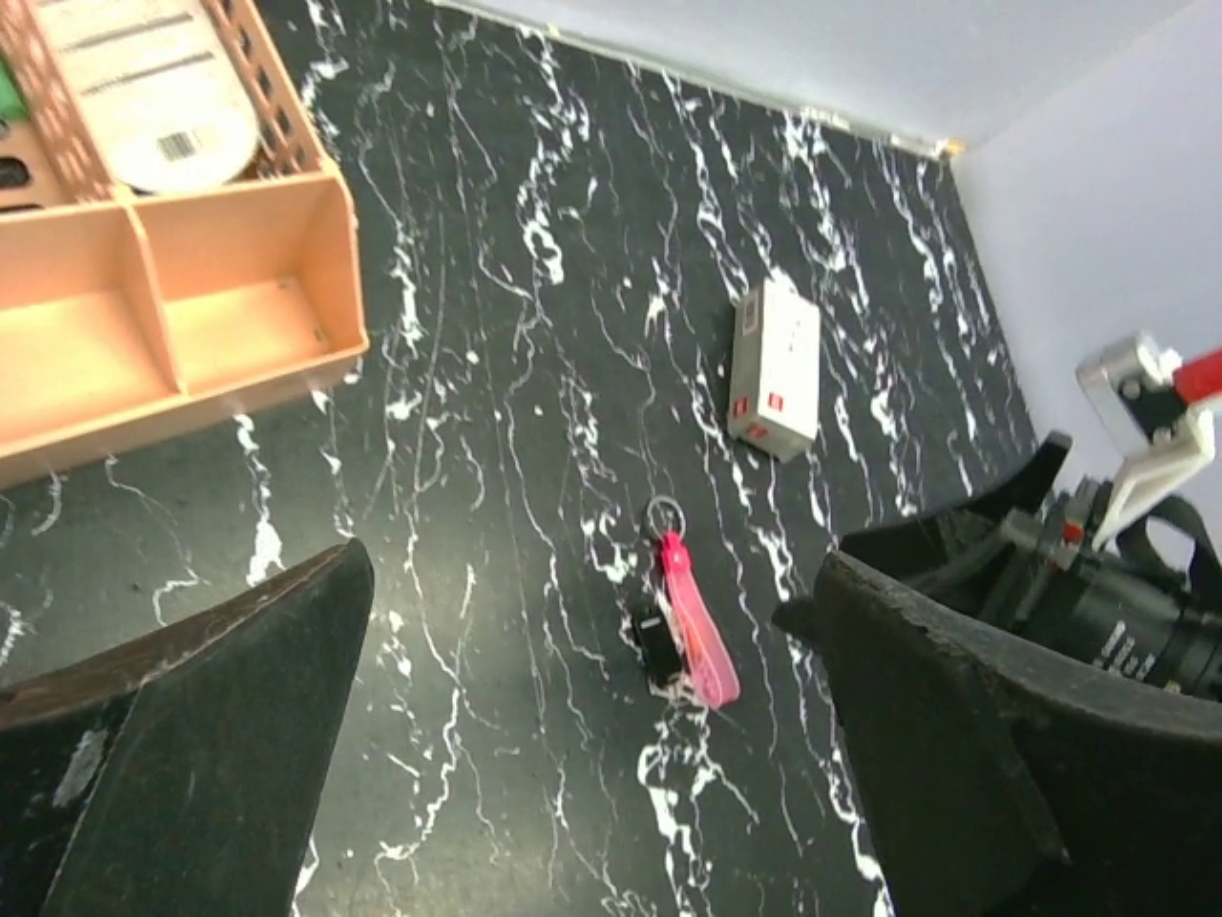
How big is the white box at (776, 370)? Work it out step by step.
Actual size ≈ 12.2 cm
Endpoints: (770, 452), (783, 285)
Apparent size = √((783 - 770)² + (452 - 285)²) = 168 px
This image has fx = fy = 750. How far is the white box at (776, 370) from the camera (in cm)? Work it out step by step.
Depth = focal length · actual size / apparent size = 750 · 12.2 / 168 = 54.5 cm
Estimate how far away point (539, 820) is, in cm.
37.1
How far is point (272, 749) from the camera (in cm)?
10.4
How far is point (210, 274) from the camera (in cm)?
33.9
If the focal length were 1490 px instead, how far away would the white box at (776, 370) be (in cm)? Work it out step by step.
Depth = focal length · actual size / apparent size = 1490 · 12.2 / 168 = 108.2 cm
